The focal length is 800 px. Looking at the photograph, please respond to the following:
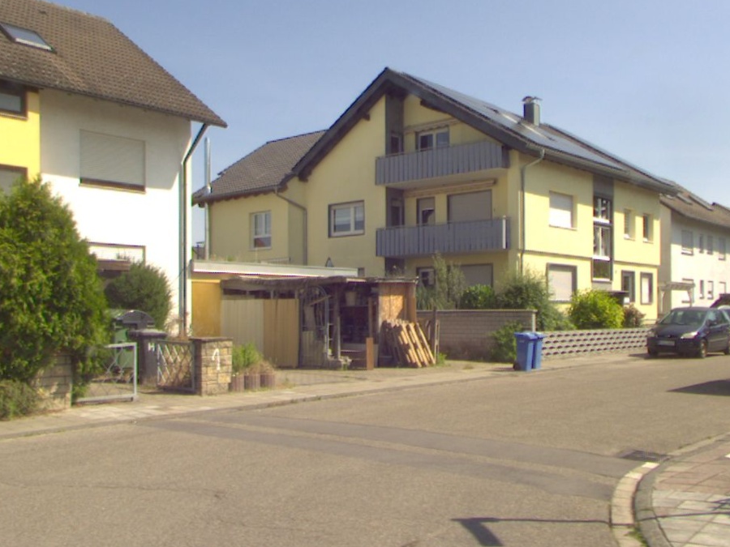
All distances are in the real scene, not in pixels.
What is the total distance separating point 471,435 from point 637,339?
21.0m

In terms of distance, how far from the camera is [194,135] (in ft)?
75.5

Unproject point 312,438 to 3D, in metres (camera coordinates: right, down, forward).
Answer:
(-0.64, 1.93, 9.57)

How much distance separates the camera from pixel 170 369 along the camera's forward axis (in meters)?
17.1

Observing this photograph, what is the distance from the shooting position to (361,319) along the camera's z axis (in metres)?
23.0

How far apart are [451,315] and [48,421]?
1600 centimetres

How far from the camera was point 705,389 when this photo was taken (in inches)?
626

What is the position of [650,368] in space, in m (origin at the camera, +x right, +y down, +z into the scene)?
(7.79, 2.49, 21.88)

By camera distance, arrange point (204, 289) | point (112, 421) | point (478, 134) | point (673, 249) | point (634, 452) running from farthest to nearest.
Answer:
point (673, 249), point (478, 134), point (204, 289), point (112, 421), point (634, 452)

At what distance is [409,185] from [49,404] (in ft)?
71.7

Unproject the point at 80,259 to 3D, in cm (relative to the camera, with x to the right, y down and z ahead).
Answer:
(-425, -20, 1179)

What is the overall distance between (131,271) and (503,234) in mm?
13990

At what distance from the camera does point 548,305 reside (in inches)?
998

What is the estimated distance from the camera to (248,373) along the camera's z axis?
15359mm

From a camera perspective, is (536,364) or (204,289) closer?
(536,364)

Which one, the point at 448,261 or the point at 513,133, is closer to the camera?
the point at 513,133

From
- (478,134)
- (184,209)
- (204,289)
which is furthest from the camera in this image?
(478,134)

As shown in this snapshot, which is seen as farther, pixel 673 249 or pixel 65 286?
pixel 673 249

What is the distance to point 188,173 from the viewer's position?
894 inches

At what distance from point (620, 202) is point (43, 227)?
94.4ft

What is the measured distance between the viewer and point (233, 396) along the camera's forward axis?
14399mm

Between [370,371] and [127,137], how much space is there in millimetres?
8857

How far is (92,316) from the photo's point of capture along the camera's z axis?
1224cm
